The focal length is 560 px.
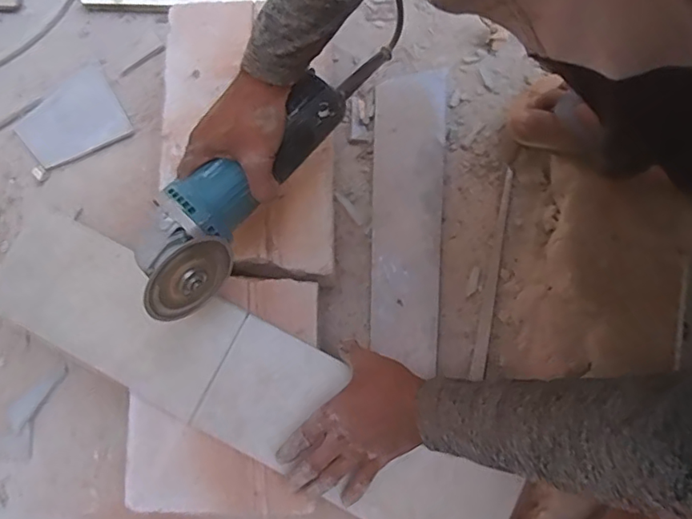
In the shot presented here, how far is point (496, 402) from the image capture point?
1.329 feet

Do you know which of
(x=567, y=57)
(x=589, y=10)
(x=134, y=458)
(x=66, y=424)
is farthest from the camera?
(x=66, y=424)

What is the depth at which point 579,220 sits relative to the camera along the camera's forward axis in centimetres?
60.7

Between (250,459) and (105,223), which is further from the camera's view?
(105,223)

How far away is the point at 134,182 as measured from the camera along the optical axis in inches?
27.73

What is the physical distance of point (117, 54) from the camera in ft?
2.407

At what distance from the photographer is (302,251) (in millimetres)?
613

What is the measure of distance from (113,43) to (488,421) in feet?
2.206

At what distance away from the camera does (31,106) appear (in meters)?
0.713

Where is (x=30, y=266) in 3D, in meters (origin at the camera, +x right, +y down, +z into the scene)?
(-0.342, 0.007, 0.590)

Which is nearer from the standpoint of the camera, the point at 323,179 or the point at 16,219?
the point at 323,179

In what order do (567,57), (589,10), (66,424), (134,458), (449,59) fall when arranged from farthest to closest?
1. (449,59)
2. (66,424)
3. (134,458)
4. (567,57)
5. (589,10)

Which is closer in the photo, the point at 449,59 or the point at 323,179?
the point at 323,179

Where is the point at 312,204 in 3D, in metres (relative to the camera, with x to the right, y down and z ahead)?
(-0.038, -0.062, 0.629)

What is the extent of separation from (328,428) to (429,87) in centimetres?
44.2

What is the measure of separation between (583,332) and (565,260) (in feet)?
0.257

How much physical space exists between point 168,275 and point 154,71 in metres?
0.387

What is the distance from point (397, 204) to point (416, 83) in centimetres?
16.4

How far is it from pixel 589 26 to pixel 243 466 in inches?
19.60

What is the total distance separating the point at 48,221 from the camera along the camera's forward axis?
2.003ft

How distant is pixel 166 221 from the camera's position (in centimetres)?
47.5

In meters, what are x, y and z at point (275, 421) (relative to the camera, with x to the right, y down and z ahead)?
(-0.072, 0.167, 0.569)

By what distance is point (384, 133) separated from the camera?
2.283 feet
